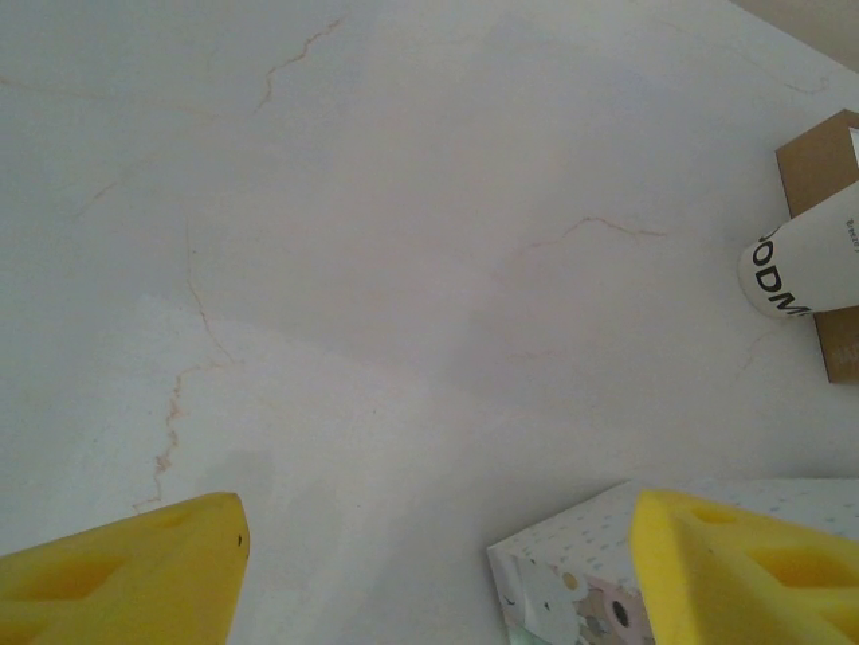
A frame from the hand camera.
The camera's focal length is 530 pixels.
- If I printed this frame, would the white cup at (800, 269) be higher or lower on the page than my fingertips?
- In the frame, the white cup at (800, 269) appears higher than the fingertips.
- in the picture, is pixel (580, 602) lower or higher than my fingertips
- Pixel (580, 602) is lower in the picture.
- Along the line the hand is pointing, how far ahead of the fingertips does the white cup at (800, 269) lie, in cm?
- Only counting the approach direction, the white cup at (800, 269) is forward of the fingertip plane by 26.3 cm.
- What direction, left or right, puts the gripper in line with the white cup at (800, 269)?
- The white cup at (800, 269) is positioned to the gripper's right.
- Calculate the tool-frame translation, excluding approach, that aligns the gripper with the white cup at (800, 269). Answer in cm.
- To line the gripper up with the white cup at (800, 269) in its own frame, it should move 24.4 cm to the right and 4.8 cm down.
